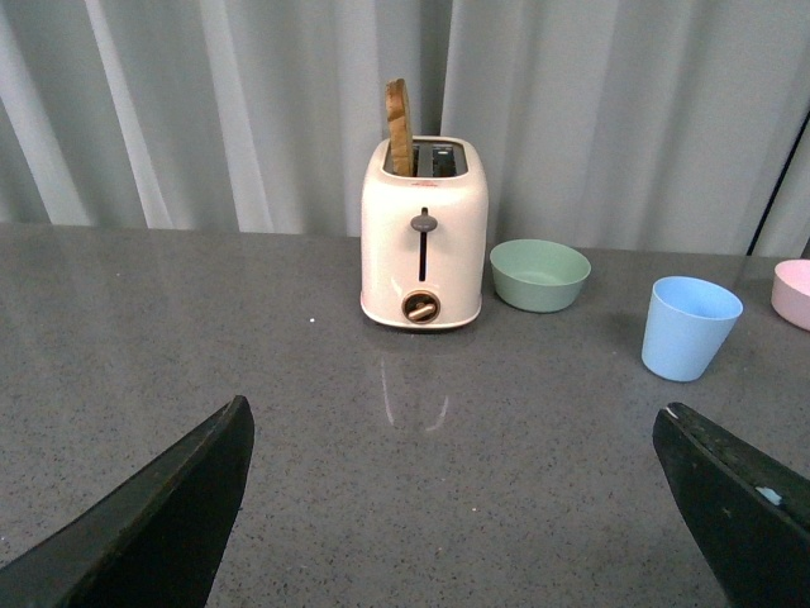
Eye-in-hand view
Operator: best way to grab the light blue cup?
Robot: Pinch it gently by the sides so it doesn't get squashed or tipped.
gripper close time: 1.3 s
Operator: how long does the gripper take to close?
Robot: 1.3 s
Operator: Guess how far the cream toaster at column 420, row 233 is from the lens. Round it. Answer in a sentence.
Robot: Relative to the camera, the cream toaster at column 420, row 233 sits at a depth of 19 inches.
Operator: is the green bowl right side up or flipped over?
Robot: It's right side up, with the open side facing up.
Operator: Do you know how wide the green bowl at column 541, row 271 is? Round it. Answer in a sentence.
Robot: The green bowl at column 541, row 271 is roughly 5 inches across.
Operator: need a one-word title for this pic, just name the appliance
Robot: Toaster
